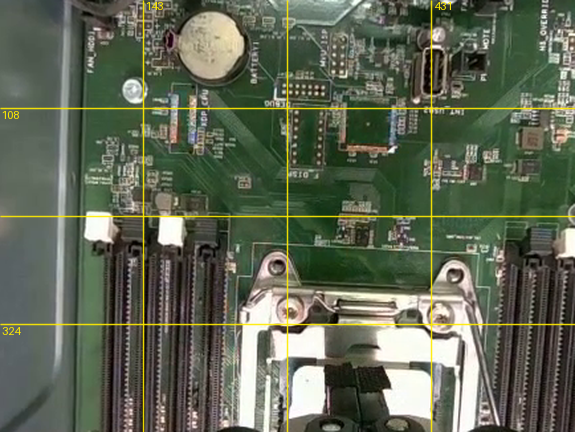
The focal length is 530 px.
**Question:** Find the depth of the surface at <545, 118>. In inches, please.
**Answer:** About 6.2 in.

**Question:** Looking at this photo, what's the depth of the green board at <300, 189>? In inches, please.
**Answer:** About 6.4 in.

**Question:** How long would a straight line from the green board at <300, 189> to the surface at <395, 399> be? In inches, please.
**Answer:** About 2.7 in.

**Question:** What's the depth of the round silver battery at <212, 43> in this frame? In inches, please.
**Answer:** About 6.0 in.

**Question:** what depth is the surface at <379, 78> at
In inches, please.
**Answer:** About 6.2 in.

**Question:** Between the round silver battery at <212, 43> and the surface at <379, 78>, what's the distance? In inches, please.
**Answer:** About 2.0 in.

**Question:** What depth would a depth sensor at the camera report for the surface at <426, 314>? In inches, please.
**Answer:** About 6.3 in.

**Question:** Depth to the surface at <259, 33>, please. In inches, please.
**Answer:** About 6.2 in.

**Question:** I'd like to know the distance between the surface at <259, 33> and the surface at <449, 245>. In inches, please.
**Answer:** About 3.5 in.

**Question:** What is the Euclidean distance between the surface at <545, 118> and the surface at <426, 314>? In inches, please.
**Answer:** About 2.8 in.

